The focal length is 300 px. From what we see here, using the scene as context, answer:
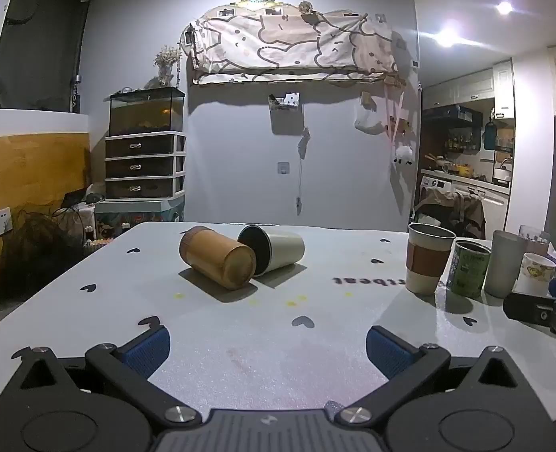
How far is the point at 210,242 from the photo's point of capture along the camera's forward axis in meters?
0.437

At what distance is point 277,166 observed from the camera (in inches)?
53.76

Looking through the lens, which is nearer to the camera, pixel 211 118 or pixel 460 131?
pixel 211 118

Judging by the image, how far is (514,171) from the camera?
5.433 feet

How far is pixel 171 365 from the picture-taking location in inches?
10.18

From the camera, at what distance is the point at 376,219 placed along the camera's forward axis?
141.5 centimetres

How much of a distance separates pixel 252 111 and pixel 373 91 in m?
0.573

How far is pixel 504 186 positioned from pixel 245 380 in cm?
243.0

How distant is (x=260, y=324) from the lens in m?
0.346

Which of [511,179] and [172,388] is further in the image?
[511,179]

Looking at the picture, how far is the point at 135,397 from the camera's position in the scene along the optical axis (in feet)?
0.197

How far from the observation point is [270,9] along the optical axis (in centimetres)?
115.5

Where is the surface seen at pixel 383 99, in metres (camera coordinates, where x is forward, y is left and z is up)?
(1.267, -0.500, 0.611)

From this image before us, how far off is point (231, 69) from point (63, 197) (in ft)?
3.144

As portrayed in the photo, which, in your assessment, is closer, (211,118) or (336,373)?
(336,373)

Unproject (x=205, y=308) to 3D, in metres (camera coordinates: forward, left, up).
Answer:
(0.376, 0.096, -0.108)

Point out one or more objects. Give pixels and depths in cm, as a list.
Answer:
- bamboo cup (218, 262): 40.7 cm

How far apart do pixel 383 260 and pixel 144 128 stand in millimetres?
1074
